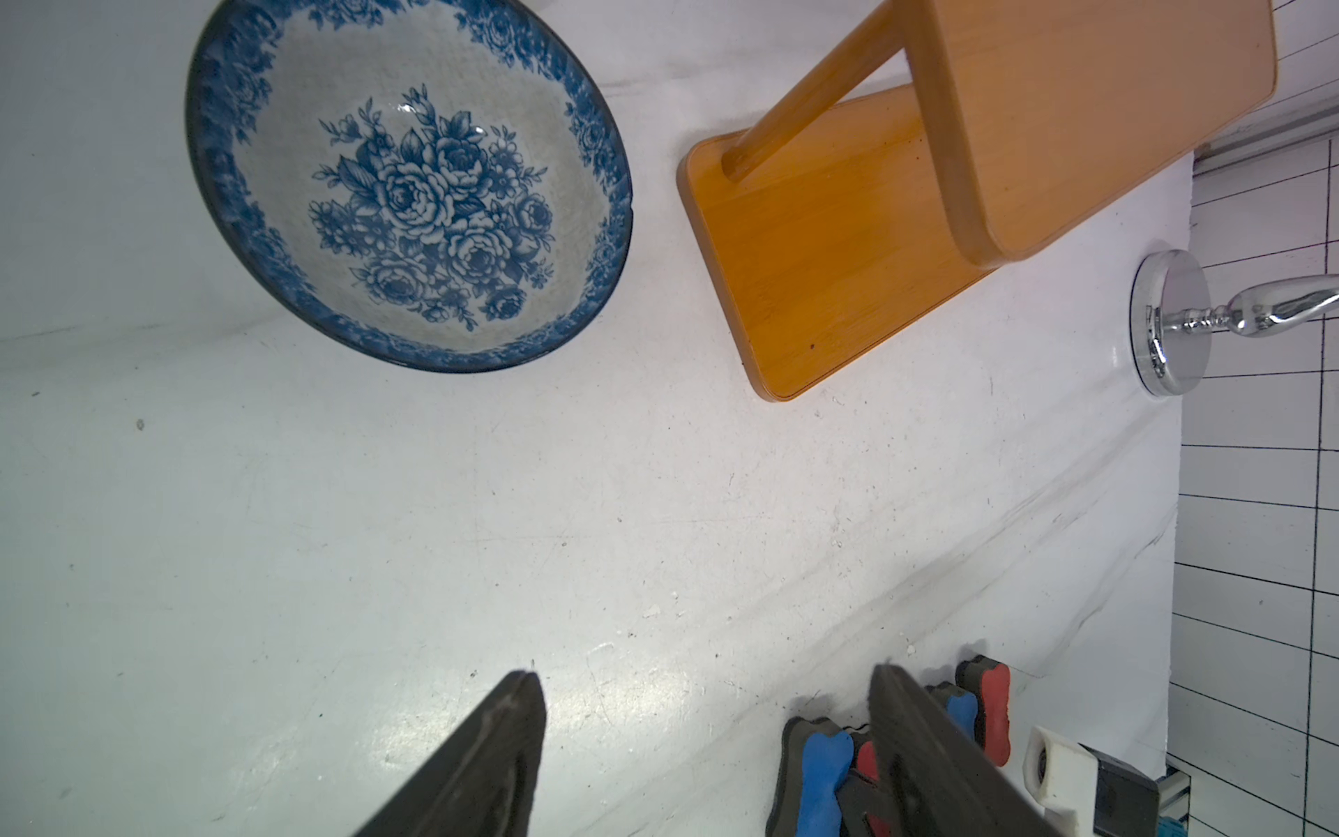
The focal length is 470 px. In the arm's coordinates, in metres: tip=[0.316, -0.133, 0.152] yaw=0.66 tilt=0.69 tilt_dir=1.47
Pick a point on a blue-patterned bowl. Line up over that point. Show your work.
Blue-patterned bowl: at (405, 182)
Where the gripper would land: (543, 543)
Error right in the image ≈ -0.054 m
Error up in the image ≈ 0.137 m
Image right, in the arm's axes = (cos(yaw), sin(yaw)) = (cos(0.66), sin(0.66)) = (0.790, 0.613)
Image up, in the arm's axes = (-sin(yaw), cos(yaw)) = (-0.613, 0.790)
Move = error right × image right + error up × image up = -0.054 × (0.790, 0.613) + 0.137 × (-0.613, 0.790) = (-0.127, 0.075) m
New position = tip + move = (0.316, -0.133) + (-0.127, 0.075) = (0.189, -0.058) m
Length of the move = √((-0.127)² + 0.075²) = 0.147 m
Lined up already (within 0.02 m)? 0.147 ≥ 0.02, so no
